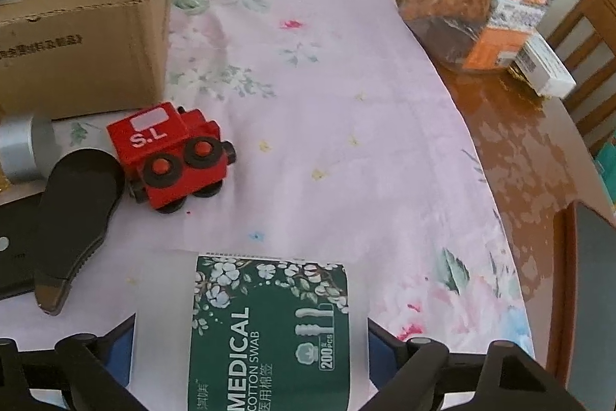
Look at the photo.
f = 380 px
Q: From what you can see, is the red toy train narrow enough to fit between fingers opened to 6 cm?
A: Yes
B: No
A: A
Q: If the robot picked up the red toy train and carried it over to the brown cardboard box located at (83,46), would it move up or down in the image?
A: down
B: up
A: B
